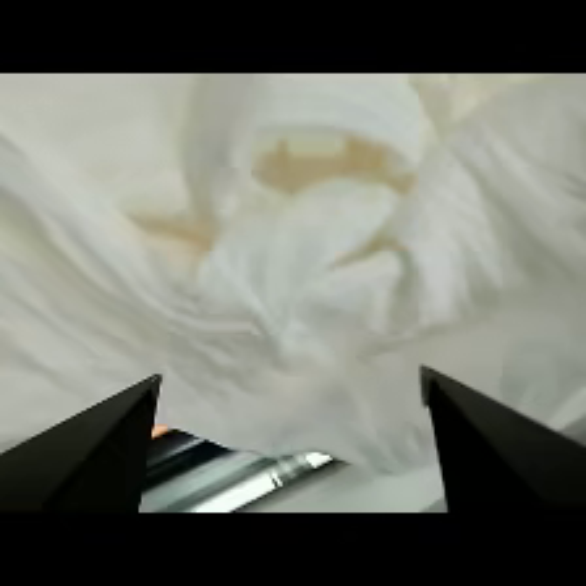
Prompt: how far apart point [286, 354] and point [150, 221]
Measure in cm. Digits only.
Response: 13.1

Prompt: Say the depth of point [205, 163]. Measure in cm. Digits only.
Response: 33.3

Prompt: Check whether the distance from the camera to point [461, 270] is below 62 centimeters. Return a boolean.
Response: True

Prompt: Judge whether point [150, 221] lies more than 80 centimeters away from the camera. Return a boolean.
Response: False

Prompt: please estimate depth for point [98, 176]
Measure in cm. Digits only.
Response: 31.5

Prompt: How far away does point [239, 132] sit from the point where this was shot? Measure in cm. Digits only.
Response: 33.3

